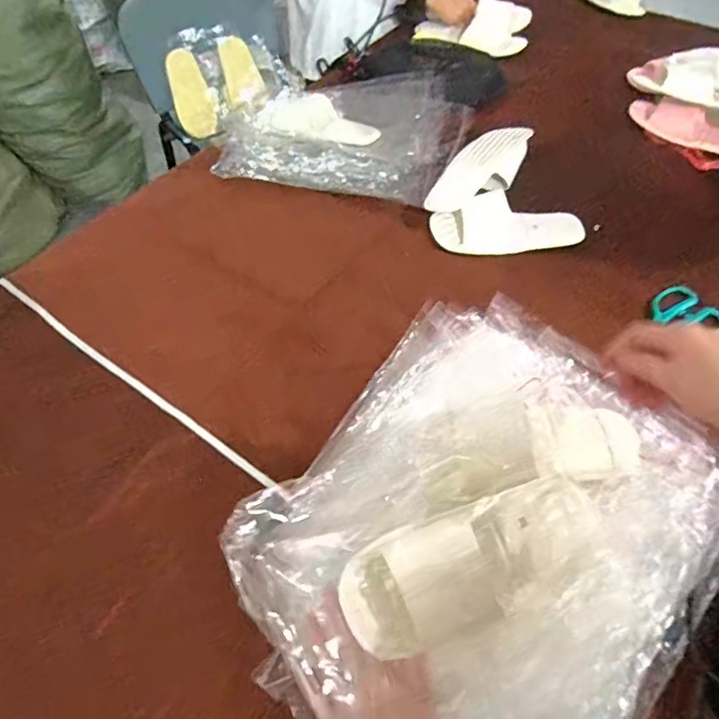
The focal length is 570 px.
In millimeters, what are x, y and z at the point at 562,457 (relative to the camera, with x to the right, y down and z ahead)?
(214, 103, 598)

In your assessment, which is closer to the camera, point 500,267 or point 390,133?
point 500,267

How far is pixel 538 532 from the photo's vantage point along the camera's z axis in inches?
20.45

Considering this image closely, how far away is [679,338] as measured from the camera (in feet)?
1.453

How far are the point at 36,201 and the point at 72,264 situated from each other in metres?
1.250

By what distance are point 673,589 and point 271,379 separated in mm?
488

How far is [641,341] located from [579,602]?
0.787ft

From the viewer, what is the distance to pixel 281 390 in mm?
722

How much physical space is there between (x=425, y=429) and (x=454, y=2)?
117.1cm

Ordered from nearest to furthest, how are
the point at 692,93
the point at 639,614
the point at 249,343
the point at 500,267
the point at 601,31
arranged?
the point at 639,614 < the point at 249,343 < the point at 500,267 < the point at 692,93 < the point at 601,31

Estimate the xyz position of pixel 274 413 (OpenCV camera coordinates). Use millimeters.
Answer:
(-105, 67, 700)

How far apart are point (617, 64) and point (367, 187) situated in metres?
0.691

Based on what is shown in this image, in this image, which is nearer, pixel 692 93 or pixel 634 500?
pixel 634 500

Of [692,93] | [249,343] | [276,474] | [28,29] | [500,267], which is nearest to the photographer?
[276,474]

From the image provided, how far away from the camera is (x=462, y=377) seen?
25.49 inches

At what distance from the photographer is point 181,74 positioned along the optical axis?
156.2 centimetres

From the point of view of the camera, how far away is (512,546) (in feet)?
1.700

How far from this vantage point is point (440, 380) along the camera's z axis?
2.142 feet

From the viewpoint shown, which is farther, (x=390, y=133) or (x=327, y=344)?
(x=390, y=133)

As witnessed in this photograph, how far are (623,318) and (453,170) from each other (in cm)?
35.8

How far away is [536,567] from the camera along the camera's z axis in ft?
1.692

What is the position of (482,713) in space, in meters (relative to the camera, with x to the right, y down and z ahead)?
(0.102, 0.293, 0.469)

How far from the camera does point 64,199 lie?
6.591 ft
